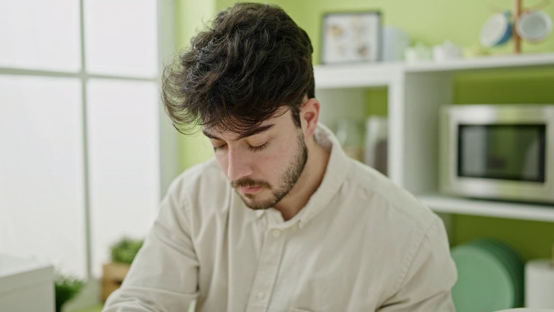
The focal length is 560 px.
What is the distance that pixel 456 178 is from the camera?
1958mm

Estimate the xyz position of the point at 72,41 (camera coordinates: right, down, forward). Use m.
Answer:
(-0.76, -0.42, 2.06)

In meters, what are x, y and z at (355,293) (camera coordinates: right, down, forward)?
(0.17, 0.30, 1.20)

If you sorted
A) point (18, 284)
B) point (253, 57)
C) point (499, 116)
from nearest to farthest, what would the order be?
point (253, 57)
point (18, 284)
point (499, 116)

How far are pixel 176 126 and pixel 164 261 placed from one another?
13.7 inches

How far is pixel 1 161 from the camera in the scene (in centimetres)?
186

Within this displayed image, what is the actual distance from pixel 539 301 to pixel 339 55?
1149mm

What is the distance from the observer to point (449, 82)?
2.23 metres

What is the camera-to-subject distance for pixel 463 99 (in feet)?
7.36

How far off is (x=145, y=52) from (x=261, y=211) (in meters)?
1.32

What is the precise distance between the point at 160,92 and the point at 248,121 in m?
0.27

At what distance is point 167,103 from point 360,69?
3.57 ft

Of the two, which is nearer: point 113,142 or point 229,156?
point 229,156

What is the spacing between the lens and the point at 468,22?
220 cm

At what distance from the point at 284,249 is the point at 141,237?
126 centimetres

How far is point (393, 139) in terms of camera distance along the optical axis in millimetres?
2001

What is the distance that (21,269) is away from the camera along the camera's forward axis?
1.24 meters

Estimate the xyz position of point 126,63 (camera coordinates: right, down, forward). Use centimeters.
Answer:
(-62, -38, 230)

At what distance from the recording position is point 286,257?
49.8 inches

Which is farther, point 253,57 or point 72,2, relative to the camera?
point 72,2

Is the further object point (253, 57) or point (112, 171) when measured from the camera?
point (112, 171)

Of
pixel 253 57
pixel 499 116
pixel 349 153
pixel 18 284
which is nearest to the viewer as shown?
pixel 253 57

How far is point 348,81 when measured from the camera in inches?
83.0
